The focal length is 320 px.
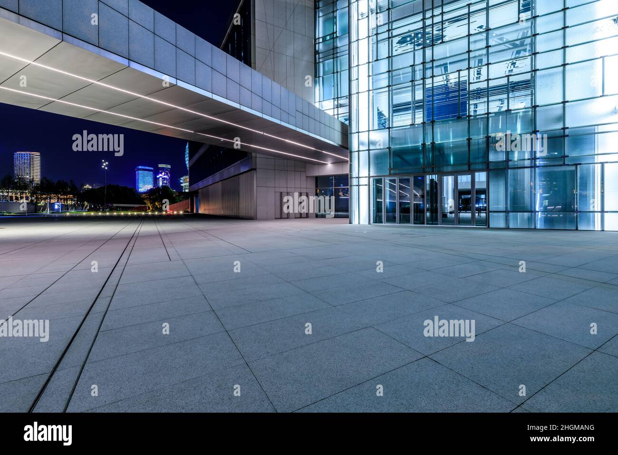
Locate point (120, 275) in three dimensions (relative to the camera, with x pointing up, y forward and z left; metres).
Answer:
(-1.17, 7.96, 4.63)

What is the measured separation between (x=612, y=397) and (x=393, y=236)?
14.5 metres

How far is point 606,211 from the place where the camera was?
1984cm

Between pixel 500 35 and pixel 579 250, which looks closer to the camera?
pixel 579 250

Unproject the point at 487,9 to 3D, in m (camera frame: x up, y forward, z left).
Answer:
(15.67, 23.41, -12.90)

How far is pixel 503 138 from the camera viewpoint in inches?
884

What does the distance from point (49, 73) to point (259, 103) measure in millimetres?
10484

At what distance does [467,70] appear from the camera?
23.8 meters

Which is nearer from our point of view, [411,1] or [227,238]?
[227,238]

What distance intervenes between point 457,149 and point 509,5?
33.6 feet

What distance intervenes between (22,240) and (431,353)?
64.6 feet

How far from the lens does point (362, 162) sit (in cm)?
2827

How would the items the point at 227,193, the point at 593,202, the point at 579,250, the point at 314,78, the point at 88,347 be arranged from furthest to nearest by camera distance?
the point at 227,193 > the point at 314,78 > the point at 593,202 > the point at 579,250 > the point at 88,347

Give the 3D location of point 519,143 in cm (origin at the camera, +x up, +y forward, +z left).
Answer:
(565, 2200, -1428)

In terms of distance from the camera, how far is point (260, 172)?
36938 millimetres

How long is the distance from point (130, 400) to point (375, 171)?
26648mm

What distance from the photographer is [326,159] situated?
37656 millimetres

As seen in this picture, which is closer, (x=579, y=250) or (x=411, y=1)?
(x=579, y=250)

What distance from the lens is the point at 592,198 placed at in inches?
797

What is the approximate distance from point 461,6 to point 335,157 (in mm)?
17160

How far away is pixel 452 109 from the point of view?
24297 millimetres

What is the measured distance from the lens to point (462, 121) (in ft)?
78.3

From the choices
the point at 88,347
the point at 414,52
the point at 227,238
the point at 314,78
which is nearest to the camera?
the point at 88,347
